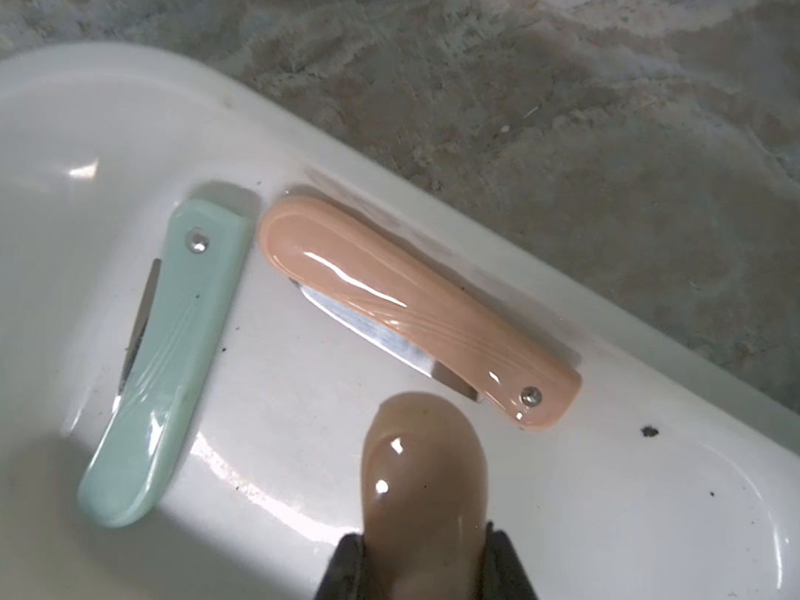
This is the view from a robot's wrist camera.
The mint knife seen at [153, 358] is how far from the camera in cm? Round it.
14
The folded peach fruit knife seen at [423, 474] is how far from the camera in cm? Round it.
9
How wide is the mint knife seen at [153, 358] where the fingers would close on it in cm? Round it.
2
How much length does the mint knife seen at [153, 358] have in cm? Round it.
10
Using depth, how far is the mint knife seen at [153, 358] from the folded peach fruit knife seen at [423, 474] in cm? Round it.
10
